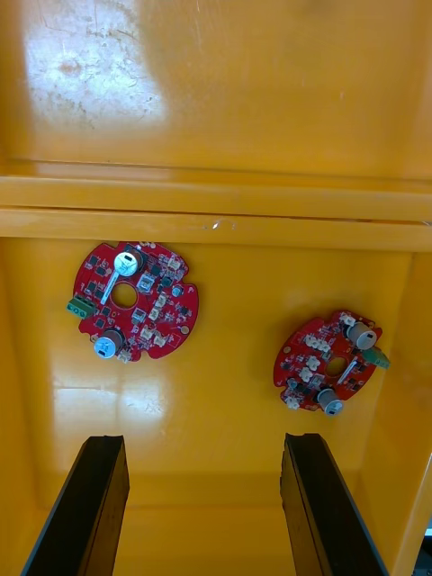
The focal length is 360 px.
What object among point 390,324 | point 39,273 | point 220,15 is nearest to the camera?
point 220,15

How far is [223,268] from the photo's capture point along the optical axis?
25.8cm

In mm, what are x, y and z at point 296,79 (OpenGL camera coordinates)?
(56, 126, -222)

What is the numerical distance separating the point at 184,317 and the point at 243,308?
4.7cm

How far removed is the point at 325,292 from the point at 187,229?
0.136 m

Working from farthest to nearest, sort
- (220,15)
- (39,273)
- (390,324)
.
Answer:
1. (390,324)
2. (39,273)
3. (220,15)

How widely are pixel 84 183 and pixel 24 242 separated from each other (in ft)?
0.336

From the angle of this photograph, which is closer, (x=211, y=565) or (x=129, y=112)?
(x=129, y=112)

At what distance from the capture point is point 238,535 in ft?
1.051

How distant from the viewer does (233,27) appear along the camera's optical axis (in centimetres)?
21.1

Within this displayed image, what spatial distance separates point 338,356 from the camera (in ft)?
0.912

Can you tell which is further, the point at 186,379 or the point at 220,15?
the point at 186,379

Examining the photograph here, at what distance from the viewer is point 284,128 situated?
0.756 feet

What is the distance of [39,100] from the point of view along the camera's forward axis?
219 millimetres

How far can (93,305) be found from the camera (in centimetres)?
25.8

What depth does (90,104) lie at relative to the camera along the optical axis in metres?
0.221

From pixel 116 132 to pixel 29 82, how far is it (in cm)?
5.9

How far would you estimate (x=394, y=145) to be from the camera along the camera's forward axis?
0.778ft

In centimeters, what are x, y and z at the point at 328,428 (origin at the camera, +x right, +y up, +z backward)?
(10.8, -13.3, -31.4)

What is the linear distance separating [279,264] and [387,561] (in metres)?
0.266

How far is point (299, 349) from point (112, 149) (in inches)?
7.63

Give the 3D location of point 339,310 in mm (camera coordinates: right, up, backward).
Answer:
(100, -24, -266)
